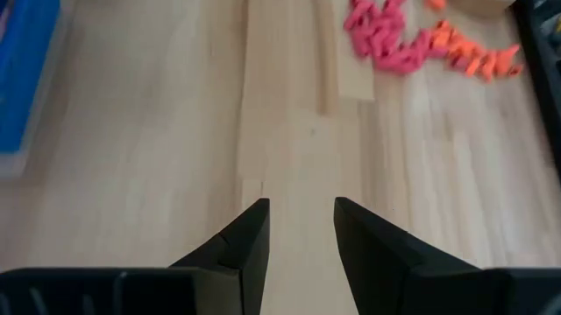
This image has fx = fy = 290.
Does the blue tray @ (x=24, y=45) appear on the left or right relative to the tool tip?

left

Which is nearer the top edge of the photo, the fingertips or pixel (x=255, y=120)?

pixel (x=255, y=120)

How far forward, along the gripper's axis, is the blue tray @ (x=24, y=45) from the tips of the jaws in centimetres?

8.1 centimetres

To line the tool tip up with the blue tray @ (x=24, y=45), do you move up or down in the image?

up

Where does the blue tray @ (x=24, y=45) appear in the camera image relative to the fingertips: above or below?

above

